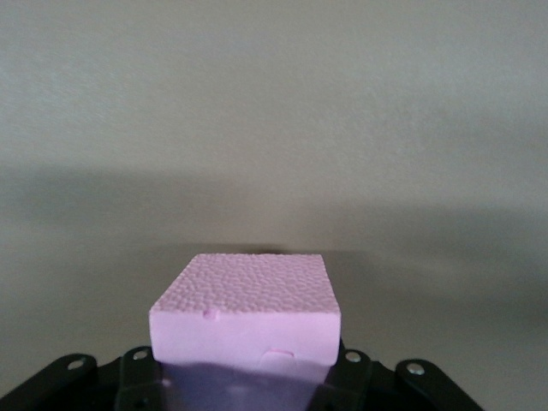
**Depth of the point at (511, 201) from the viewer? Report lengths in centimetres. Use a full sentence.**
The camera sees the point at (511, 201) at a depth of 20.2 cm.

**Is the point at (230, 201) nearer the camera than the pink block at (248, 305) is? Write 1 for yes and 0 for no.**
0

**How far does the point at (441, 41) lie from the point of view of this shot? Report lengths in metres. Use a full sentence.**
From where the picture was taken, the point at (441, 41) is about 0.185 m away.

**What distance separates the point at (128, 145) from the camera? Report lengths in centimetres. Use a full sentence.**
The range from the camera to the point at (128, 145) is 18.7 cm.

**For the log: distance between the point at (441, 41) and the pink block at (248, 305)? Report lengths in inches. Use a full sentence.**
The direct distance between the point at (441, 41) and the pink block at (248, 305) works out to 7.0 in.

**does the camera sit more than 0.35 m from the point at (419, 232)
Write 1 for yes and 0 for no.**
0

